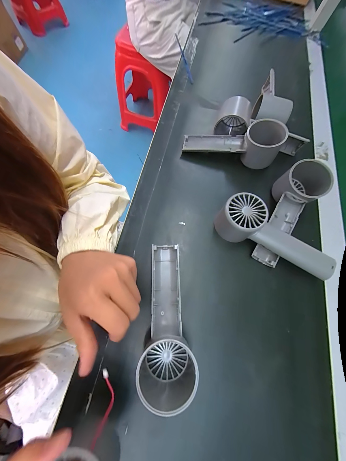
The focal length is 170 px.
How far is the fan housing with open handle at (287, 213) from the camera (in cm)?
24.3
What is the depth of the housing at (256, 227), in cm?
23.4
